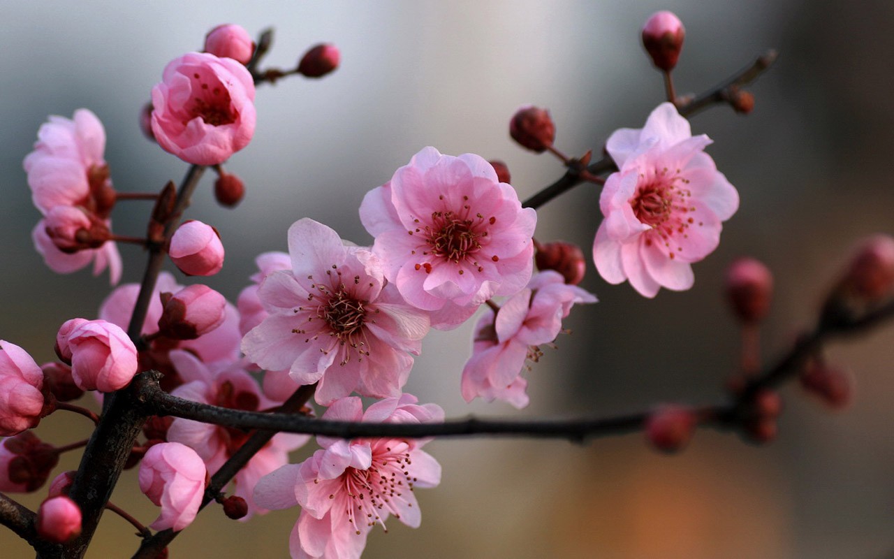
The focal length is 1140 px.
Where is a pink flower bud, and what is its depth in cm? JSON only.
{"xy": [204, 108], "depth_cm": 17.6}
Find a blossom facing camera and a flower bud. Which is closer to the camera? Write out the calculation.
Blossom facing camera: at (661, 205), depth ≈ 18.4 cm
Flower bud: at (191, 312), depth ≈ 16.3 cm
Depths: 16.3 < 18.4
Answer: flower bud
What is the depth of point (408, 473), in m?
0.175
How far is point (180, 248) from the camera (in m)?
0.162
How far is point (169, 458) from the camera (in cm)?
15.2
